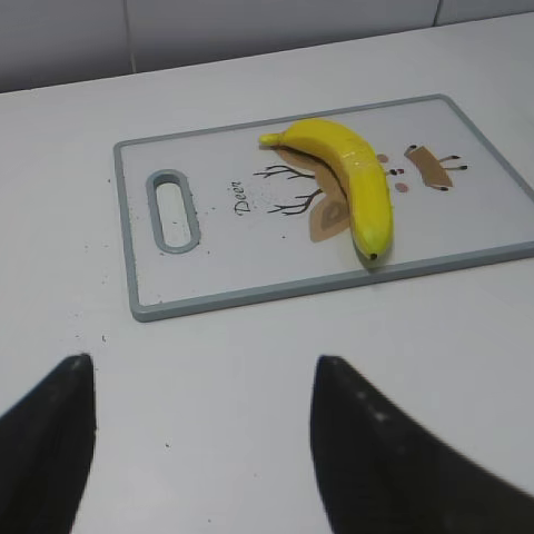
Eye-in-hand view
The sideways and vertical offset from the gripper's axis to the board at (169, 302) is 0.9 inches left and 4.6 inches down.
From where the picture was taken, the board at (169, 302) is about 16.9 inches away.
